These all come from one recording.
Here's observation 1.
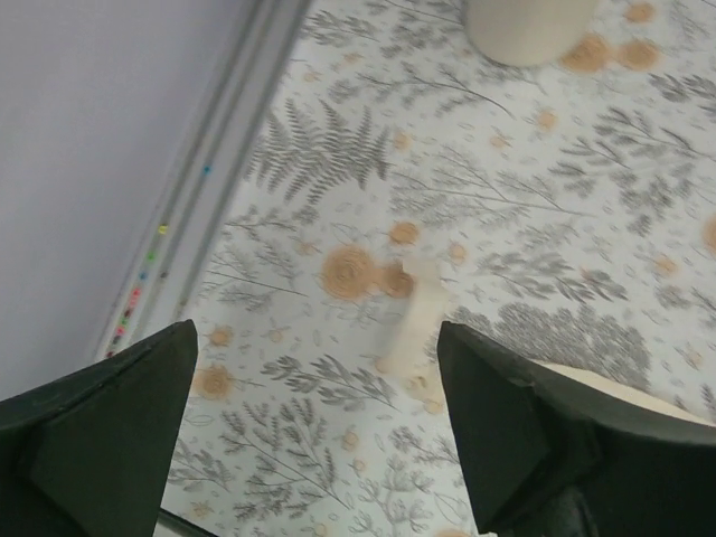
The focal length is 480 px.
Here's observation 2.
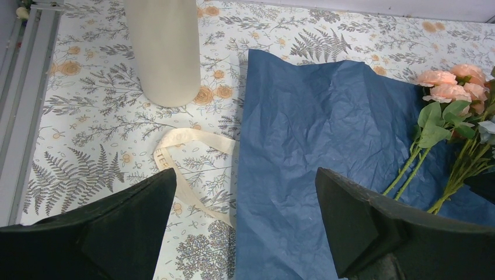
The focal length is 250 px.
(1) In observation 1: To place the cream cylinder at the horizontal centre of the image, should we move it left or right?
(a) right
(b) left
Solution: (b) left
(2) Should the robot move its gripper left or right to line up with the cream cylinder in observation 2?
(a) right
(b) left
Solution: (b) left
